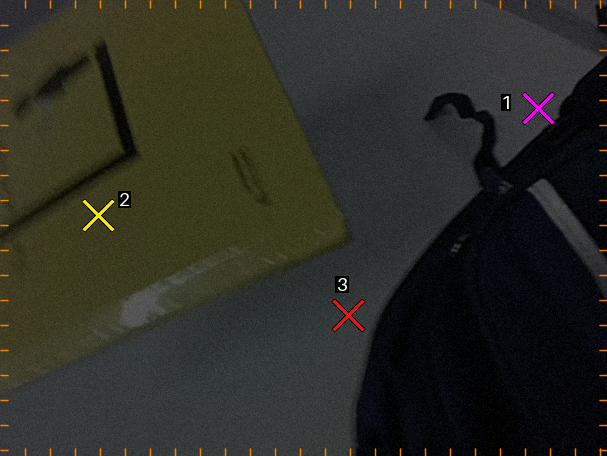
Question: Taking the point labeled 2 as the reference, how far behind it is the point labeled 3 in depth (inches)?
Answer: Estimated 6.9 inches.

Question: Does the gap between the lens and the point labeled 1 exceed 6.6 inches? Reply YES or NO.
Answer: YES

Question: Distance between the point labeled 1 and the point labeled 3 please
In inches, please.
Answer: It's about 8.8 inches.

